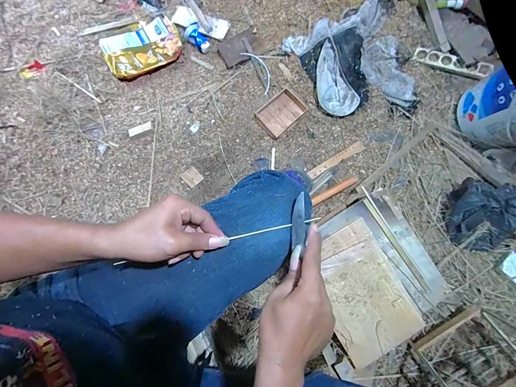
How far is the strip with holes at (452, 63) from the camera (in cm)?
101.9
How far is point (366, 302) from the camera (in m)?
0.607
